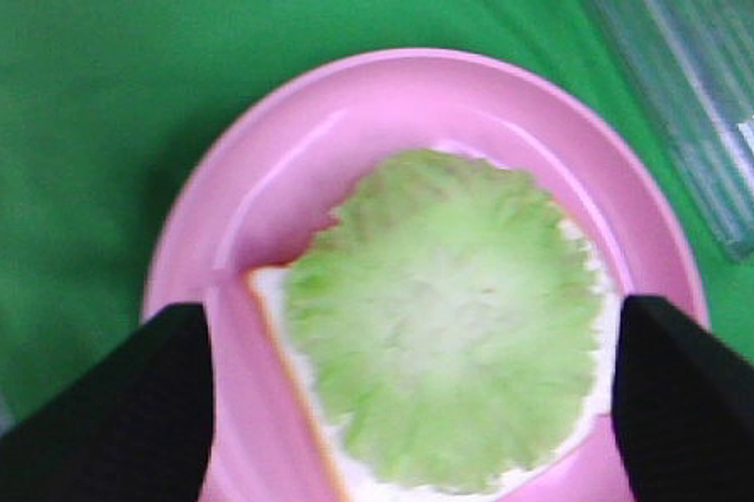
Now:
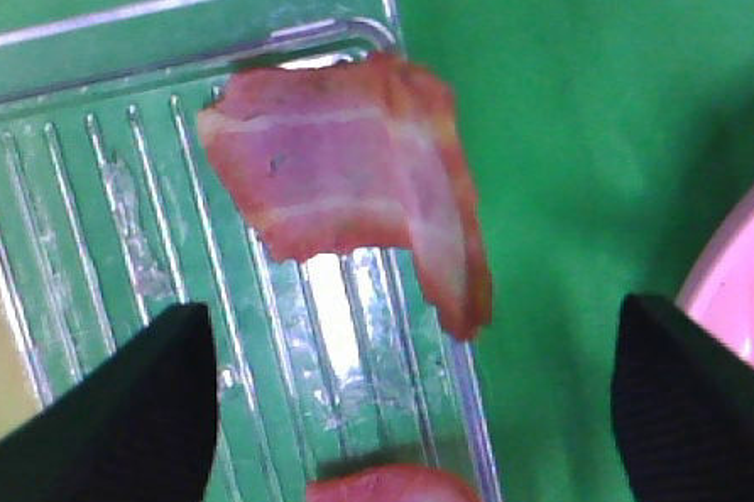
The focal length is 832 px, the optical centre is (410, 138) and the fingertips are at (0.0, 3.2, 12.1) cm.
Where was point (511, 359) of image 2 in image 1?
[35, 374]
